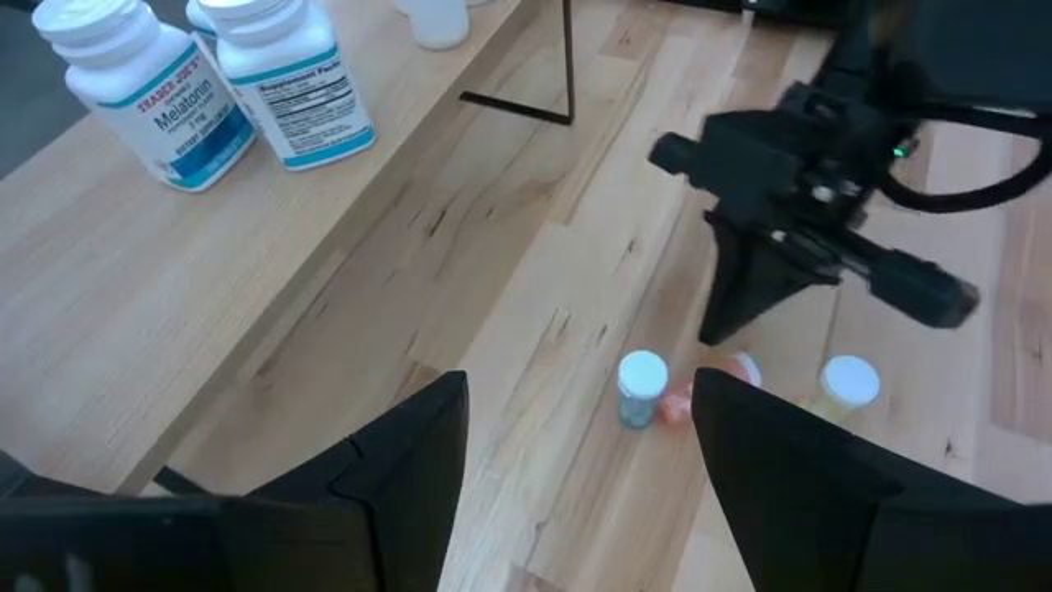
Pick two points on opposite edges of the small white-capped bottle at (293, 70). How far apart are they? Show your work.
Real span ≈ 4.7 cm
Edge pixels: (236, 93), (338, 52)
Span in pixels = √((338 - 236)² + (93 - 52)²) = 110 px
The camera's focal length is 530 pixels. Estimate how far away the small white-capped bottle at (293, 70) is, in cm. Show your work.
Depth = focal length · real span / span in pixels = 530 · 4.7 / 110 = 22.6 cm
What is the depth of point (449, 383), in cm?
9.8
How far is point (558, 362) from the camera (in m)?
0.366
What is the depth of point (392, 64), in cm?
31.0
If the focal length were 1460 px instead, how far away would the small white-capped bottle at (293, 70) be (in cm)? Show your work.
Depth = focal length · real span / span in pixels = 1460 · 4.7 / 110 = 62.4 cm
